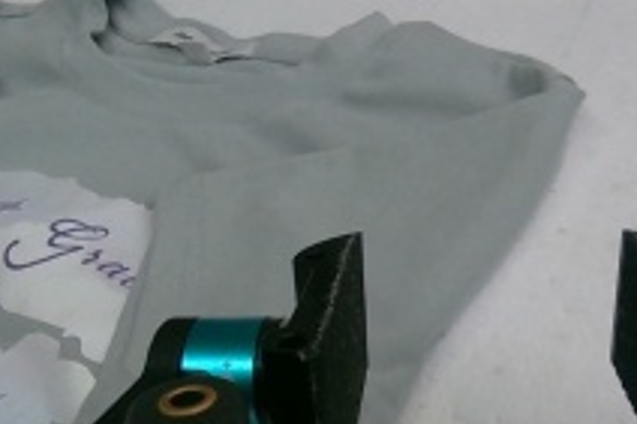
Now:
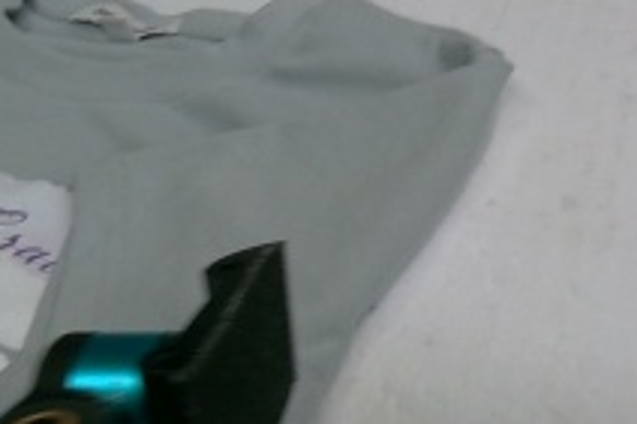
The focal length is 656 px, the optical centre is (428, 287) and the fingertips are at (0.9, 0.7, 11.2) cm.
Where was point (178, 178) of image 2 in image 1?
[254, 199]
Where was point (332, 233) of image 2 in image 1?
[403, 257]
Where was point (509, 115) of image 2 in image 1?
[580, 143]
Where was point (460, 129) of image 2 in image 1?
[531, 156]
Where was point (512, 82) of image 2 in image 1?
[583, 110]
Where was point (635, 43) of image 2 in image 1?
out of view
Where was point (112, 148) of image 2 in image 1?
[190, 168]
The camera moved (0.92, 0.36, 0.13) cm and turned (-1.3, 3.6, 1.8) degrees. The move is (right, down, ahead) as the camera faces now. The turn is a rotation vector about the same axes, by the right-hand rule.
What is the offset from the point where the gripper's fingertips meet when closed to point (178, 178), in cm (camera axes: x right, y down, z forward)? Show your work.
In image 1: (254, 199)
Lens distortion: small
With the camera's turn undone = (254, 199) rotated by (1.3, -3.6, -1.8) degrees = (205, 188)
Shift in x = 205 − 178 = 27 px
Pixels from centre = 205 − 428 = -223 px
Depth = (focal length × move right − pixels from centre × move ahead) ÷ shift = (656 × 0.92 − (-223) × 0.13) ÷ 27 = (603.52 − (-28.99)) ÷ 27 = 632.51 ÷ 27 = 23.4 cm
Right of the camera = (x − centre x) × depth ÷ focal length = (178 − 428) × 23.4 ÷ 656 = -8.9 cm
Down from the camera = (y − centre y) × depth ÷ focal length = (178 − 287) × 23.4 ÷ 656 = -3.9 cm
From the fingertips = (right, down, depth) − fingertips = (-8.9, -3.9, 23.4) − (0.9, 0.7, 11.2) = (-9.8, -4.6, 12.2) cm
Would the fingertips close on that exact spot? no
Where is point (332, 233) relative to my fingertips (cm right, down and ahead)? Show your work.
In image 1: (403, 257)
Lens distortion: small
With the camera's turn undone = (403, 257) rotated by (1.3, -3.6, -1.8) degrees = (360, 243)
Shift in x = 360 − 332 = 28 px
Pixels from centre = 360 − 428 = -68 px
Depth = (focal length × move right − pixels from centre × move ahead) ÷ shift = (656 × 0.92 − (-68) × 0.13) ÷ 28 = (603.52 − (-8.84)) ÷ 28 = 612.36 ÷ 28 = 21.9 cm
Right of the camera = (x − centre x) × depth ÷ focal length = (332 − 428) × 21.9 ÷ 656 = -3.2 cm
Down from the camera = (y − centre y) × depth ÷ focal length = (233 − 287) × 21.9 ÷ 656 = -1.8 cm
From the fingertips = (right, down, depth) − fingertips = (-3.2, -1.8, 21.9) − (0.9, 0.7, 11.2) = (-4.1, -2.5, 10.7) cm
Would the fingertips close on that exact spot? no
